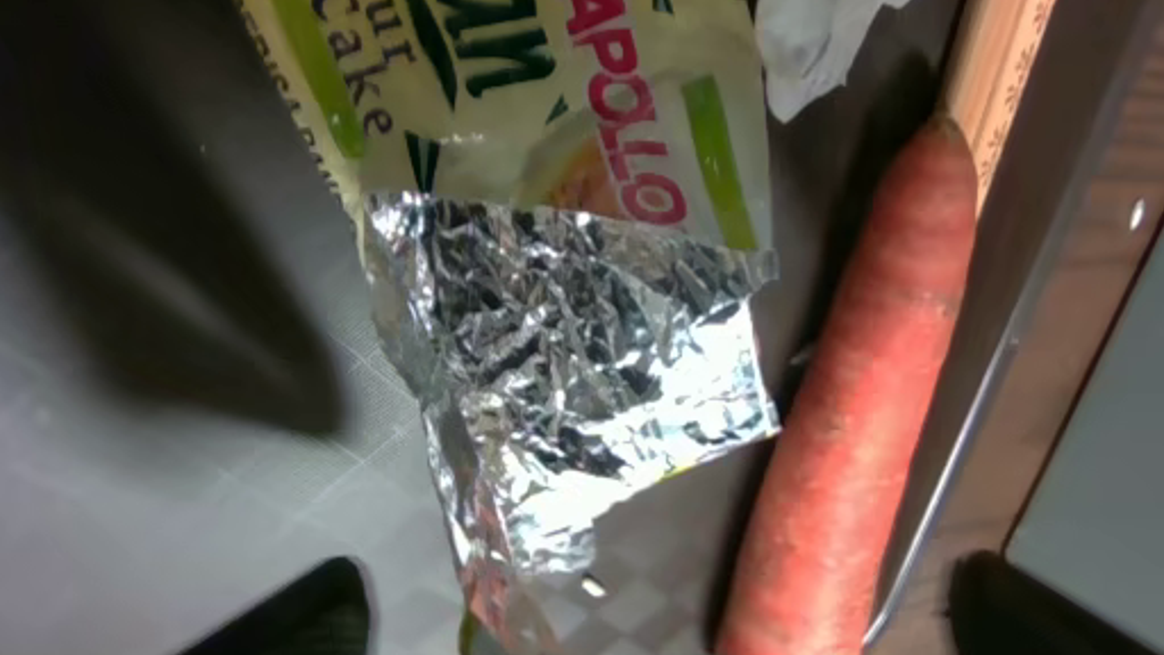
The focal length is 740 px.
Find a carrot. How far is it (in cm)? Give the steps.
Position in the image: (799, 610)
Edges: (790, 415), (913, 450)
Apparent size = √((913 - 790)² + (450 - 415)²) = 128 px
True size ≈ 2.2 cm
Distance from the camera = focal length × true size / apparent size = 740 × 2.2 / 128 = 12.7 cm
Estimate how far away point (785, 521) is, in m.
0.14
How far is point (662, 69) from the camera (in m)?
0.08
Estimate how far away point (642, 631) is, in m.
0.16
